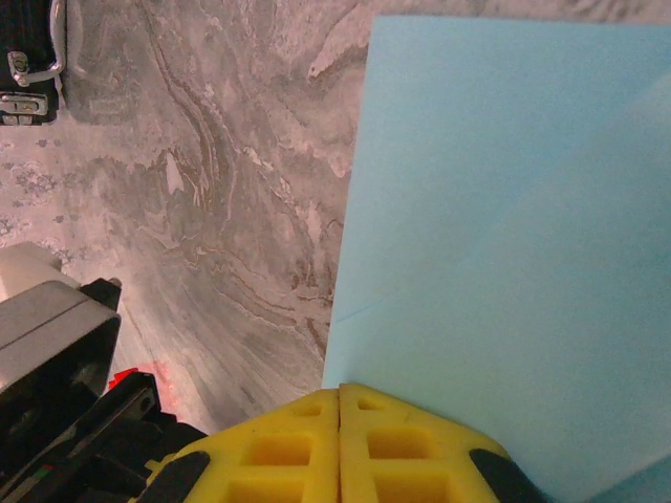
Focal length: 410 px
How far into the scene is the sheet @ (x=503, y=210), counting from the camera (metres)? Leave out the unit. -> 0.06
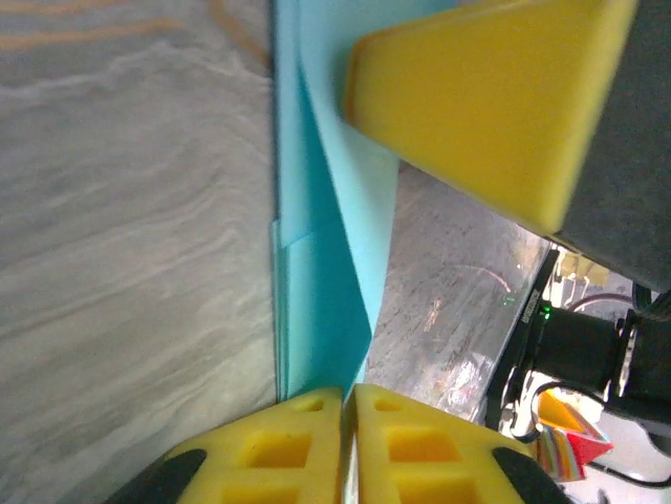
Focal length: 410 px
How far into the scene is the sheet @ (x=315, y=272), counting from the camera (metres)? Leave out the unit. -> 0.08
